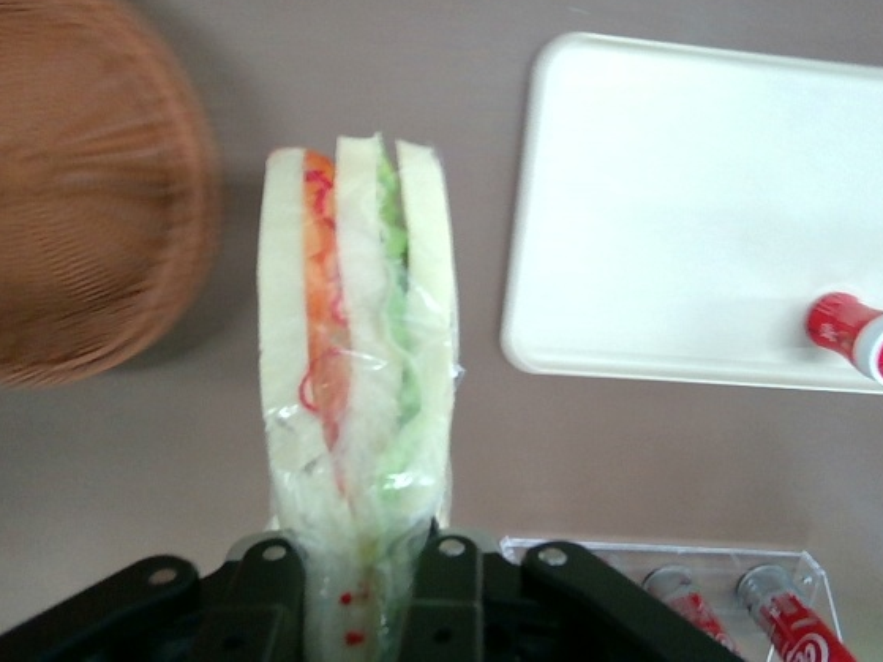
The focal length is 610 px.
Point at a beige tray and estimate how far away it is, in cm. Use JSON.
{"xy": [705, 204], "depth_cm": 48.6}
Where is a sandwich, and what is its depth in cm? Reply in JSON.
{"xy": [359, 362], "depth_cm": 12.6}
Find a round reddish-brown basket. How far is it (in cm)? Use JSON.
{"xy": [57, 173], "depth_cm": 43.6}
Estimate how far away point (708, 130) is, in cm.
47.0
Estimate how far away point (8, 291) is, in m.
0.46
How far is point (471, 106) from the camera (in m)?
0.46
